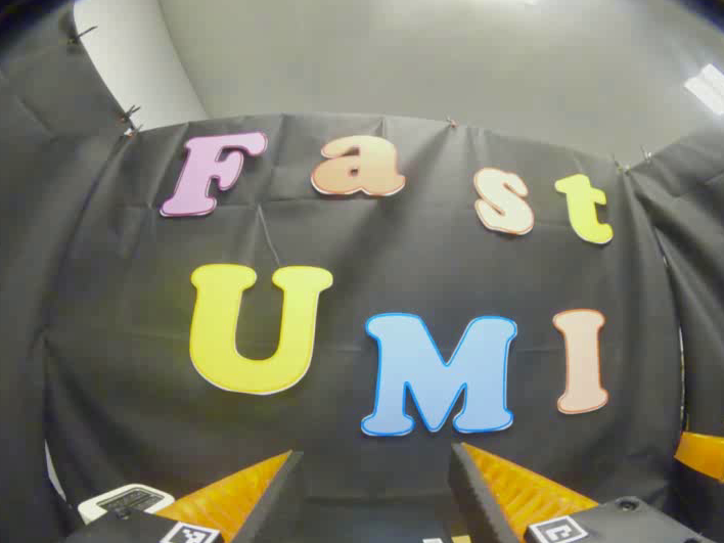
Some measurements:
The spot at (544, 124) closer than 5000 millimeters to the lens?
Yes.
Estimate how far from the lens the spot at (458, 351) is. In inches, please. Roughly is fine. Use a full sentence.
The range from the camera to the spot at (458, 351) is 28 inches.
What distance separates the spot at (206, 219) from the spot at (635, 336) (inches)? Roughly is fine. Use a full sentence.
Going straight from the spot at (206, 219) to the spot at (635, 336) covers 52 inches.
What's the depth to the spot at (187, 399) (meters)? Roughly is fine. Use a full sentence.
The distance between the lens and the spot at (187, 399) is 0.64 meters.
